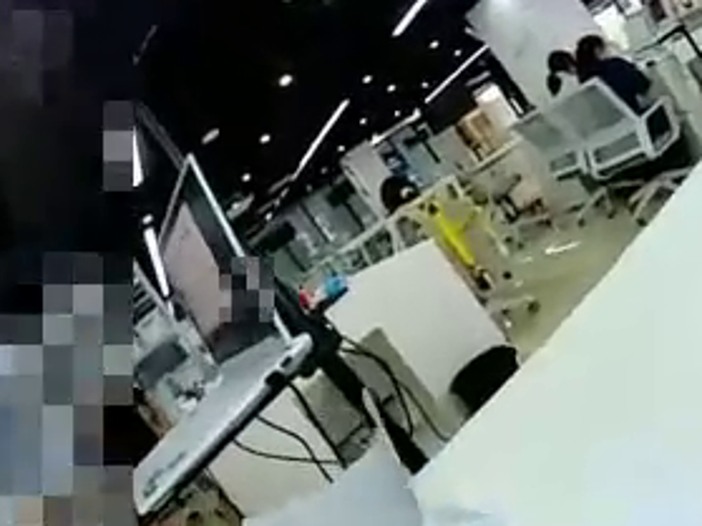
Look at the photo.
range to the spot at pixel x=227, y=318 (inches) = 27
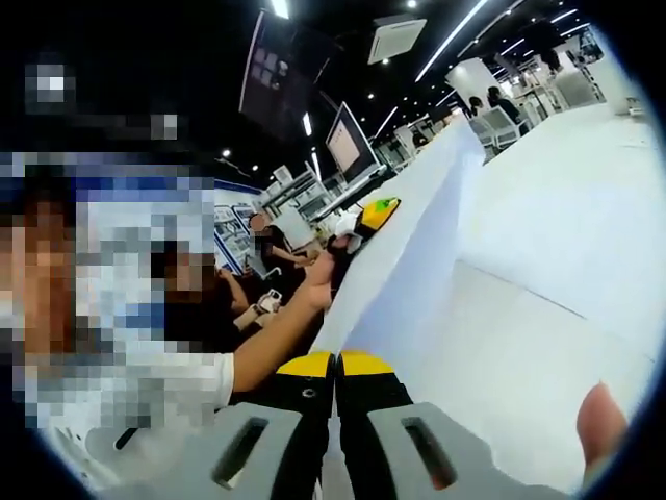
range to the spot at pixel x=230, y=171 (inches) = 150
